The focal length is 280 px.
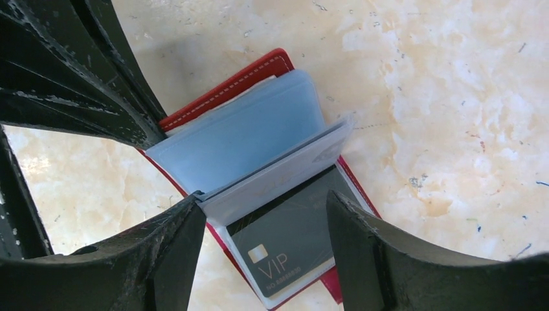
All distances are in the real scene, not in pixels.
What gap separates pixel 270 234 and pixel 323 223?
33mm

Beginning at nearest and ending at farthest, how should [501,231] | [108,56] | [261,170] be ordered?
[108,56] < [261,170] < [501,231]

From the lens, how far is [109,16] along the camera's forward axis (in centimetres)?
11.2

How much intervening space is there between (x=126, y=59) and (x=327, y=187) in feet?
0.427

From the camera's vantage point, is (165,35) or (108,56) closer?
(108,56)

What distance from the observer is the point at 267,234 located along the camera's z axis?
0.175 metres

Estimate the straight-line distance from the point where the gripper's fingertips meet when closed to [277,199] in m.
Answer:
0.030

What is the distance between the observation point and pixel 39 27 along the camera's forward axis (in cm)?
8.5

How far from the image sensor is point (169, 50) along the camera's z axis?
18.6cm

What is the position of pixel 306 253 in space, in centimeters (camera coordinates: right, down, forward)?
(2.0, 6.0, 17.4)

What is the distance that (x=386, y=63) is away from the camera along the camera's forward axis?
0.191 m

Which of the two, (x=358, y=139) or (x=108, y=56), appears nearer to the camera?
(x=108, y=56)

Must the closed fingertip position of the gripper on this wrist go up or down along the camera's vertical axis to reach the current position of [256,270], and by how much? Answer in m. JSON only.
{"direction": "down", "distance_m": 0.050}

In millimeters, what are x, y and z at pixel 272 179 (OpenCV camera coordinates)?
(-1, 12, 150)

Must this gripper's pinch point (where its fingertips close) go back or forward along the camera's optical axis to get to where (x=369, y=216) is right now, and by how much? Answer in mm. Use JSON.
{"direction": "back", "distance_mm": 43}

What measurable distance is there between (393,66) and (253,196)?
0.131m

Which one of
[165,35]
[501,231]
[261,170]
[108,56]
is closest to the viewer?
[108,56]

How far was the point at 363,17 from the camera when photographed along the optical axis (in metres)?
0.187

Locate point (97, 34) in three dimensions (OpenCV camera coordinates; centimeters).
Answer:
(-6.9, -4.8, 10.8)

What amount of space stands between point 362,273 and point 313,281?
0.094 metres

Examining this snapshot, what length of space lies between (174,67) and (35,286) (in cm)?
16.7

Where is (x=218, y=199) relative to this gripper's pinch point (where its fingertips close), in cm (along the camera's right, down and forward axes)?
(-2.3, 0.0, -1.2)

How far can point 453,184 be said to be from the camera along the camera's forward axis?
0.203 metres

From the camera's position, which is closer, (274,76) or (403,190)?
(274,76)

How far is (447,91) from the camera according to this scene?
19.5 cm

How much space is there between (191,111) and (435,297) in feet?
0.414

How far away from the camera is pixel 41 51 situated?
98 mm
